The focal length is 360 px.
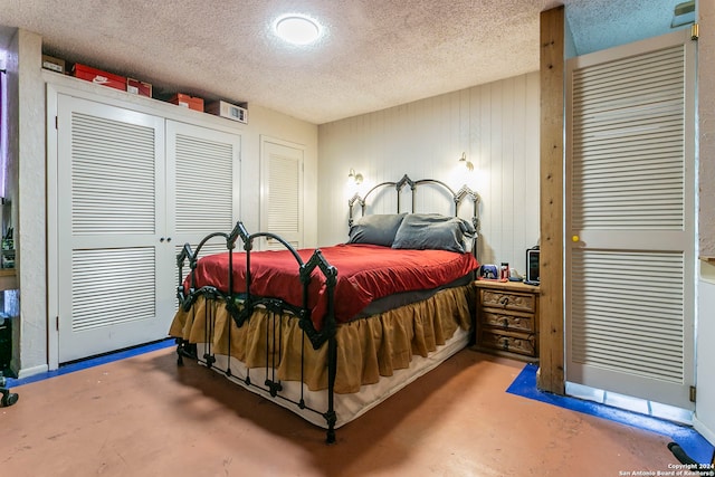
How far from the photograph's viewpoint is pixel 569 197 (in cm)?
234

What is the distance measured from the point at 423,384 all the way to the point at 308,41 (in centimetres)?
265

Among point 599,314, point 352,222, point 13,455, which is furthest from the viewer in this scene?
point 352,222

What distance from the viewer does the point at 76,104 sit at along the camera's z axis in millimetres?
2885

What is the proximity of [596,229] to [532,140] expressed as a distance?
4.35ft

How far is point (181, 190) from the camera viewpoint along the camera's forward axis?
3588 millimetres

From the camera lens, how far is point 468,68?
3.18m

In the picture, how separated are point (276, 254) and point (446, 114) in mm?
2365

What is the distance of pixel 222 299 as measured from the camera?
97.3 inches

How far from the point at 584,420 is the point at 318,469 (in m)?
1.52

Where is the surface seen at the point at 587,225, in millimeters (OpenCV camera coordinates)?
(1477, -86, 2287)

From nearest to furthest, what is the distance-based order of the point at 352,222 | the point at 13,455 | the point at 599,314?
the point at 13,455
the point at 599,314
the point at 352,222

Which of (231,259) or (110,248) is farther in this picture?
(110,248)

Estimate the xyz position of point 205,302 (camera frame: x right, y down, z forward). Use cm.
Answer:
(-112, 47, 260)

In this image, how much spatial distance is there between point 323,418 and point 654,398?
193cm

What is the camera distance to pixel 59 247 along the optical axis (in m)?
2.80

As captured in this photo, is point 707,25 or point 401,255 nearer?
point 707,25

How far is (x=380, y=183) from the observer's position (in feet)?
14.2

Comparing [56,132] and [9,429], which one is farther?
[56,132]

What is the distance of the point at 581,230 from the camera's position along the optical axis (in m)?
2.30

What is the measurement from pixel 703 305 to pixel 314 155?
4.27m

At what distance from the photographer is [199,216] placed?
12.3 ft

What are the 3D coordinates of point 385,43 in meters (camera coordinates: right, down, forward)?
(0.22, -1.50, 2.73)
